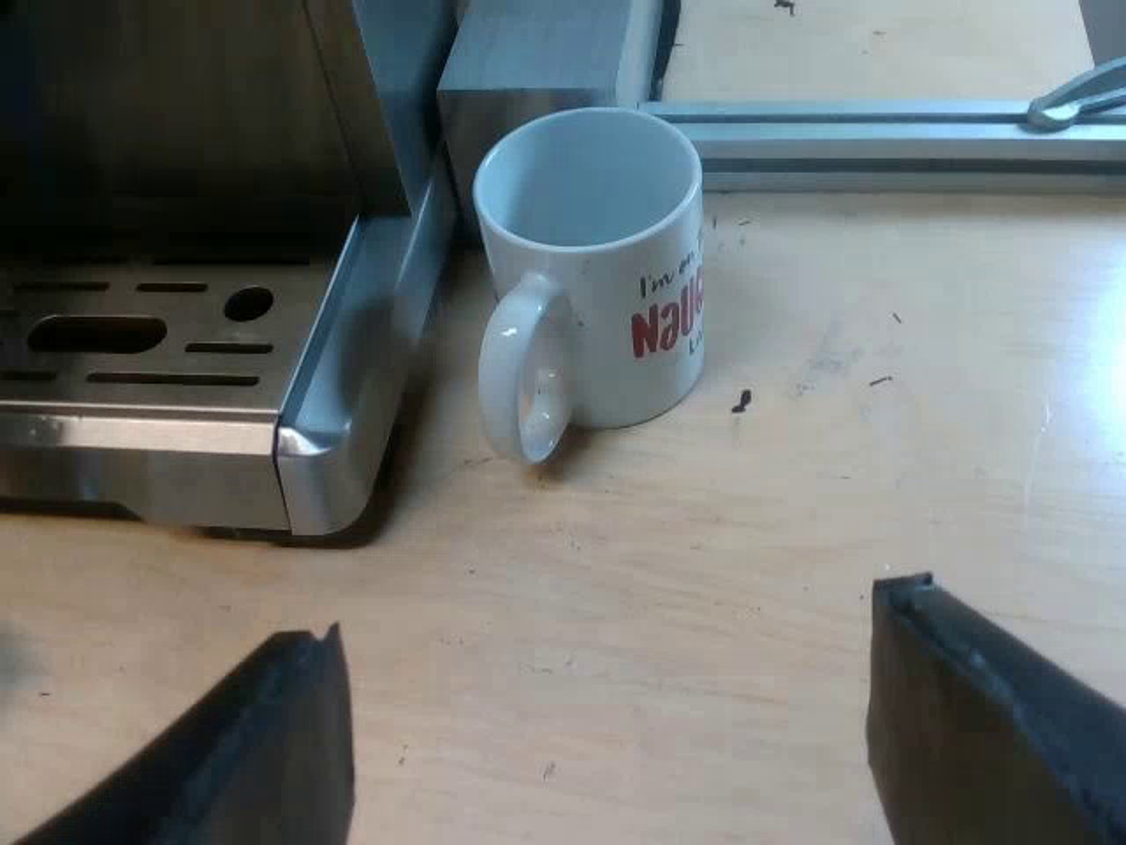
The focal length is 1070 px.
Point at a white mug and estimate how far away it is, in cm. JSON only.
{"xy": [588, 203], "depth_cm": 42.8}
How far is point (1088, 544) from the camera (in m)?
0.376
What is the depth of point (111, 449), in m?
0.382
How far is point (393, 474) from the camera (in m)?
0.429
